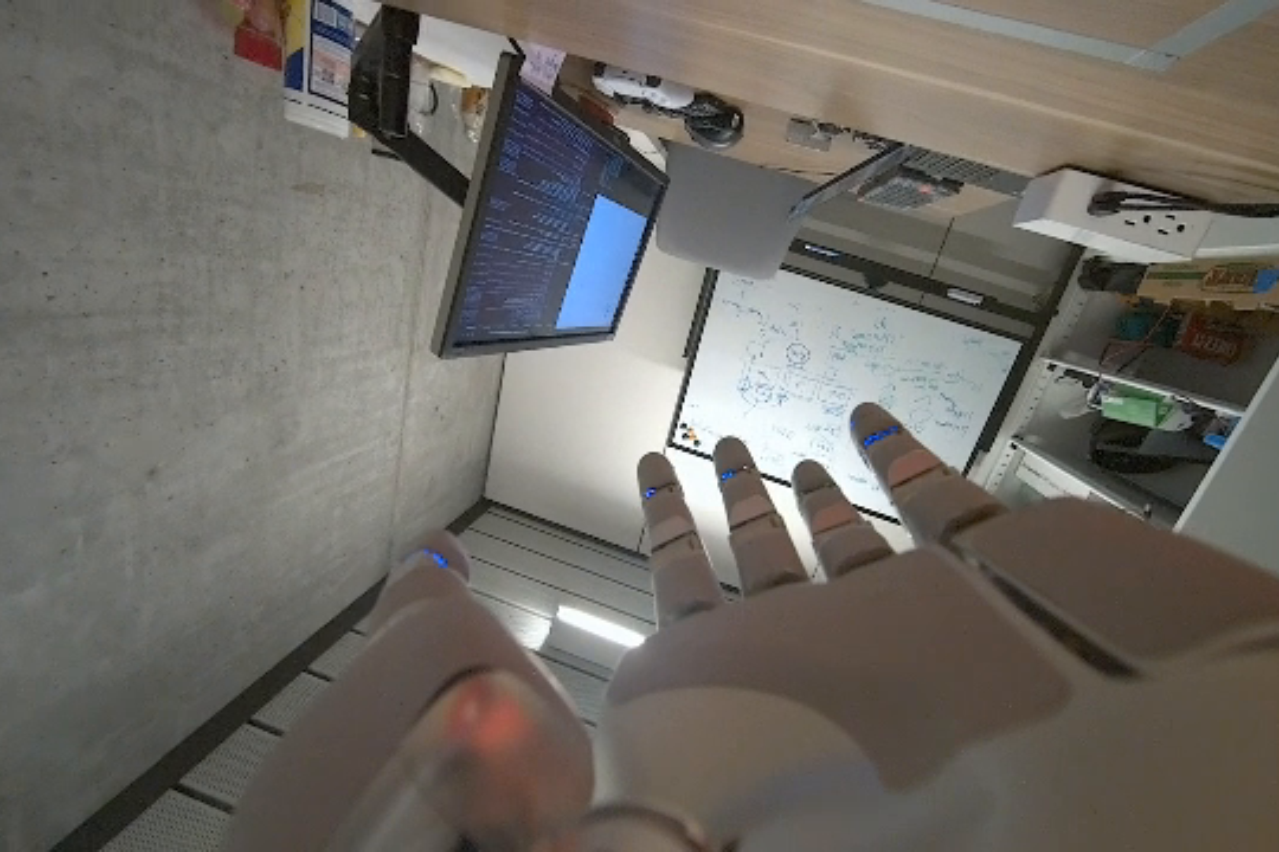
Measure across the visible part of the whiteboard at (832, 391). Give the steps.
True size ≈ 114.9 cm
Endpoints: (696, 349), (979, 436)
Size in pixels = √((979 - 696)² + (436 - 349)²) = 296 px
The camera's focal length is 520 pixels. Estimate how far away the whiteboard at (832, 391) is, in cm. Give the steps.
Depth = focal length × true size / size in pixels = 520 × 114.9 / 296 = 201.9 cm
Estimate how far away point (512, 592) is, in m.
2.237
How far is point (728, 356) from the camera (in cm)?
214.9
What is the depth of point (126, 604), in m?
1.112
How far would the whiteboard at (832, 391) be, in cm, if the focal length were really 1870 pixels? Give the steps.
Depth = focal length × true size / size in pixels = 1870 × 114.9 / 296 = 725.9 cm
